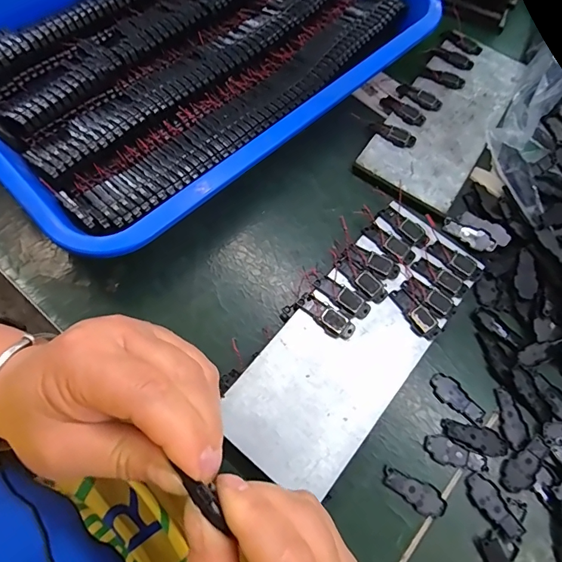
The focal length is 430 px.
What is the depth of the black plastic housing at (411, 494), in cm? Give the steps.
Endpoints: (384, 465), (443, 514)
Actual span ~ 4.5 cm
Apparent span = sqrt((443 - 384)**2 + (514 - 465)**2) = 77 px
Depth = focal length * actual span / apparent span = 430 * 4.5 / 77 = 25.1 cm
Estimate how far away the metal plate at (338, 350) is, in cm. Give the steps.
Endpoints: (429, 224), (258, 468)
Actual span ~ 18.9 cm
Apparent span = sqrt((429 - 258)**2 + (468 - 224)**2) = 298 px
Depth = focal length * actual span / apparent span = 430 * 18.9 / 298 = 27.3 cm
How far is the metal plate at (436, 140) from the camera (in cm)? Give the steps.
Endpoints: (483, 44), (398, 192)
Actual span ~ 14.0 cm
Apparent span = sqrt((483 - 398)**2 + (192 - 44)**2) = 171 px
Depth = focal length * actual span / apparent span = 430 * 14.0 / 171 = 35.2 cm
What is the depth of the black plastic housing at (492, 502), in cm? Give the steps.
Endpoints: (467, 476), (522, 536)
Actual span ~ 4.8 cm
Apparent span = sqrt((522 - 467)**2 + (536 - 476)**2) = 81 px
Depth = focal length * actual span / apparent span = 430 * 4.8 / 81 = 25.5 cm
